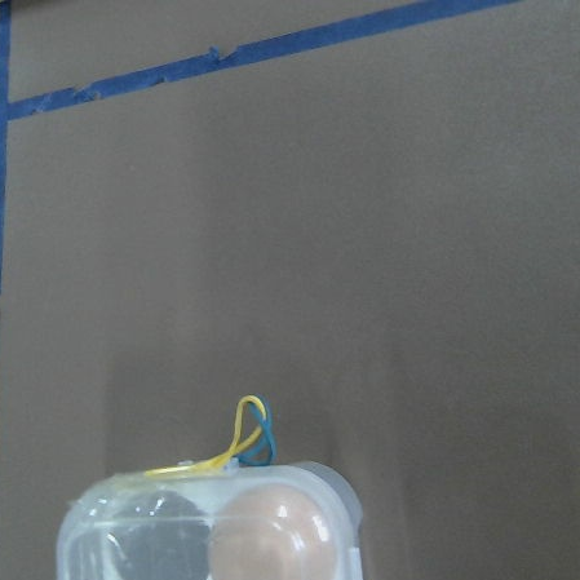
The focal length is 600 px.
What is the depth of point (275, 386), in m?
0.255
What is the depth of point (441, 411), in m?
0.231
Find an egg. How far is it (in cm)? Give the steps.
Position in the image: (271, 554)
Edges: (209, 551), (336, 551)
Size in the image = 336 - 209 = 127 px
Real size ≈ 4.2 cm
Distance = focal length * real size / size in the image = 600 * 4.2 / 127 = 19.8 cm
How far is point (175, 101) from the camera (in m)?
0.291
